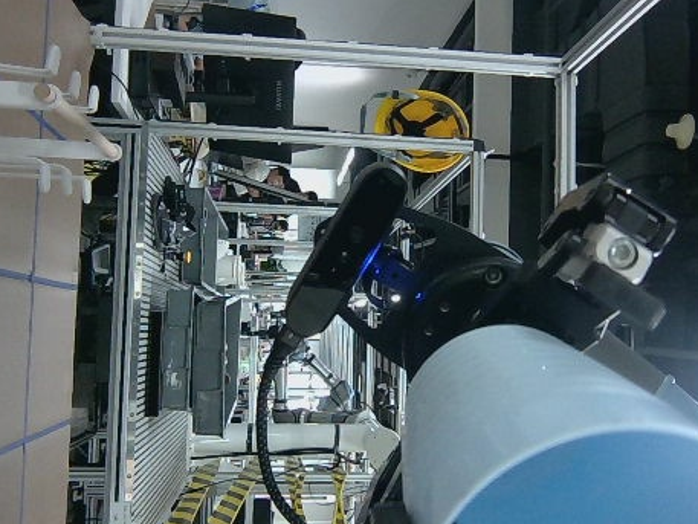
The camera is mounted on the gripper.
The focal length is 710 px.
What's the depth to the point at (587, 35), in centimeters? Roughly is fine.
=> Close to 138 cm.
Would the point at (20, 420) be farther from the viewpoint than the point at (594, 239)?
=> yes
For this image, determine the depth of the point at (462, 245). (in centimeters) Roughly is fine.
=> Around 32 cm.
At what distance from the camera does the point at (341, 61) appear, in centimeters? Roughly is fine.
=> Its depth is about 142 cm.
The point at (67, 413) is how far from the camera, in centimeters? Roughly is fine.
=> That's 124 cm.
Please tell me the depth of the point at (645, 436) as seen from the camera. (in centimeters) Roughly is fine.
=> Around 17 cm.
